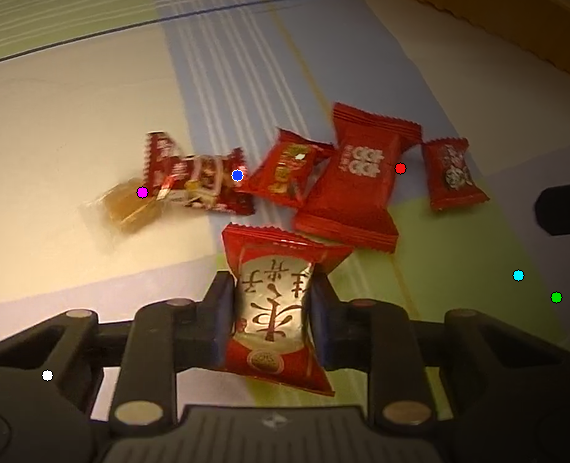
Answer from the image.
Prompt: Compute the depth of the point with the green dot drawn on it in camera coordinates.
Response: 20.2 centimetres

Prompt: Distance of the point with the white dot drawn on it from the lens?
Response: 6.8 centimetres

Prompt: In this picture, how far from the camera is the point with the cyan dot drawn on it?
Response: 20.7 centimetres

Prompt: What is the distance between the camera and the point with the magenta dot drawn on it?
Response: 18.6 centimetres

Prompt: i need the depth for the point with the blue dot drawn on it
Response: 21.0 centimetres

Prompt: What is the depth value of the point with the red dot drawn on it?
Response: 23.2 centimetres

